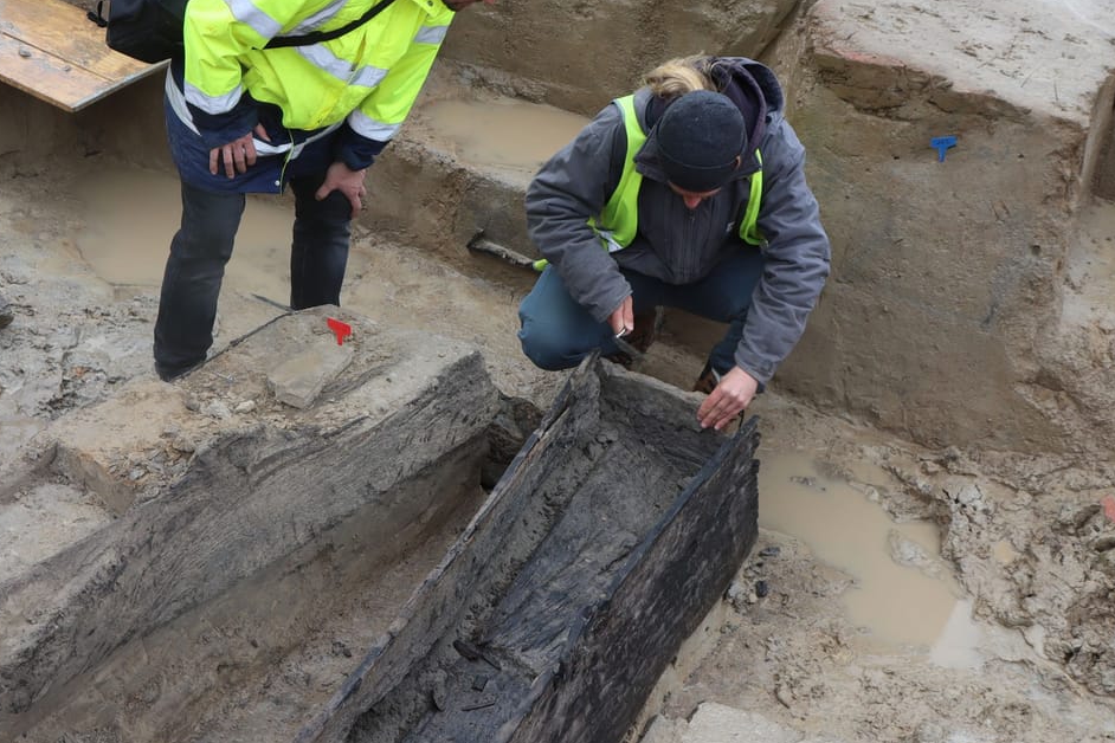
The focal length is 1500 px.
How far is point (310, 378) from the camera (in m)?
4.371
